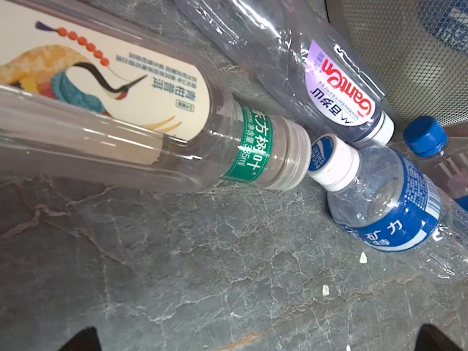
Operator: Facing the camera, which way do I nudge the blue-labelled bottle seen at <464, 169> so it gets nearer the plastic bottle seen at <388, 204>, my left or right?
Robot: Right
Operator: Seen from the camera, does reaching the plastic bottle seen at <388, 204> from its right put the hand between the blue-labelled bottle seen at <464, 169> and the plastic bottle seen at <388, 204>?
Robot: Yes
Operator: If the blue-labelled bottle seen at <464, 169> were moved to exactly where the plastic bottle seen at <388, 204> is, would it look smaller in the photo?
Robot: No
